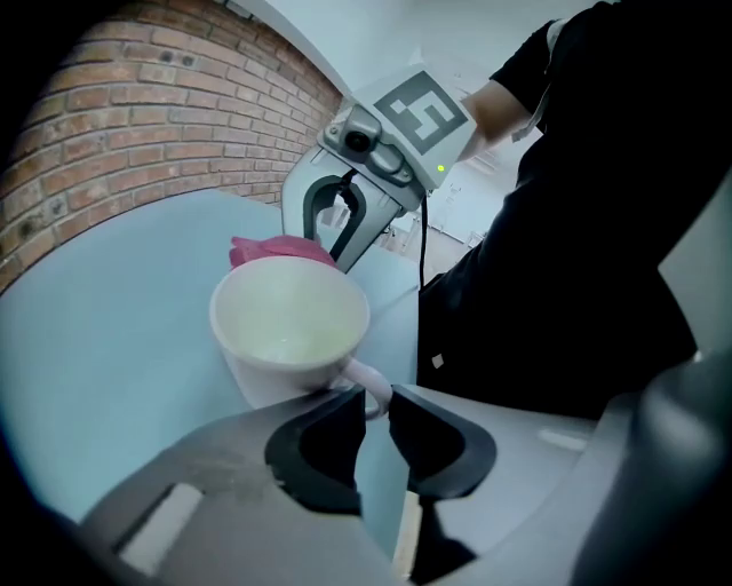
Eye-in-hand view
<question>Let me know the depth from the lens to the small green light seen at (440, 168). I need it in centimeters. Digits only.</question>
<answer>9.7</answer>
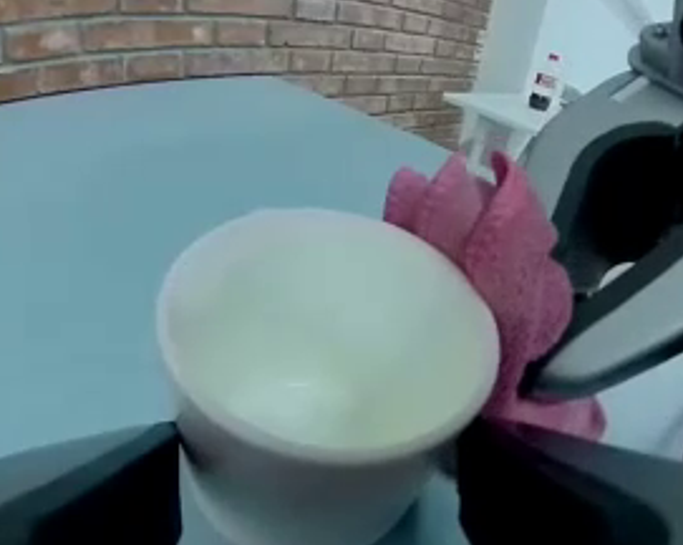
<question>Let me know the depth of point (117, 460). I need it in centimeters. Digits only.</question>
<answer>5.9</answer>
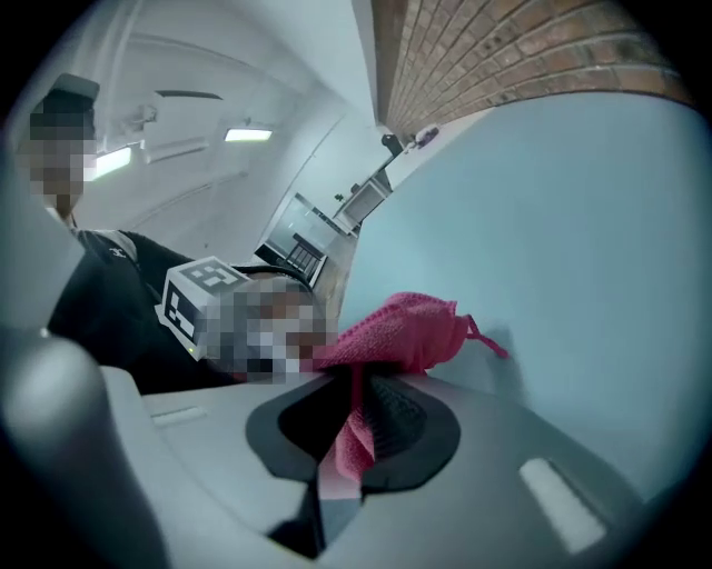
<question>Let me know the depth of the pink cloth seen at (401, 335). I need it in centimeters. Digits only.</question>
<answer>9.1</answer>
